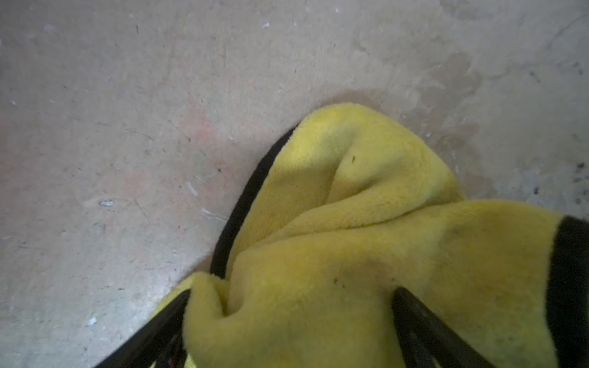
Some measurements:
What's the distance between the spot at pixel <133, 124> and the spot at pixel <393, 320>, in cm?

~15.2 centimeters

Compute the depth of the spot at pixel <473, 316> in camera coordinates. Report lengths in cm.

~7.9 centimeters

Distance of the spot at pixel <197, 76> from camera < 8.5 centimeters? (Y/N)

N

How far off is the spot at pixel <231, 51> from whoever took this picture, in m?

~0.112 meters

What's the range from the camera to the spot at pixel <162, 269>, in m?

~0.112 meters

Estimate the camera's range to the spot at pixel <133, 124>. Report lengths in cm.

~10.9 centimeters

